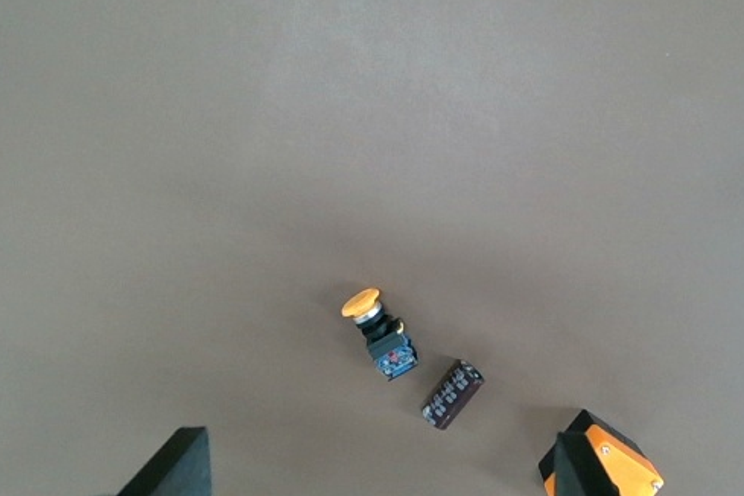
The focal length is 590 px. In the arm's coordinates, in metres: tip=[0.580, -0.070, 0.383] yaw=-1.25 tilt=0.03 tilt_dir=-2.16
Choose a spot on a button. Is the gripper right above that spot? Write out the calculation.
Button: pixel (378, 329)
Going straight down, the gripper lands at: (402, 239)
Error right in the picture ≈ -0.022 m
Error up in the picture ≈ -0.077 m
Picture right, in the arm's axes = (cos(yaw), sin(yaw)) = (cos(-1.25), sin(-1.25)) = (0.315, -0.949)
Picture up, in the arm's axes = (-sin(yaw), cos(yaw)) = (0.949, 0.315)
Move = error right · picture right + error up · picture up = -0.022 · (0.315, -0.949) + (-0.077) · (0.949, 0.315) = (-0.080, -0.003) m
Target = tip + move = (0.580, -0.070) + (-0.080, -0.003) = (0.500, -0.073) m
Distance to move = √((-0.080)² + (-0.003)²) = 0.080 m
Lined up (within 0.02 m)? 0.080 ≥ 0.02, so no
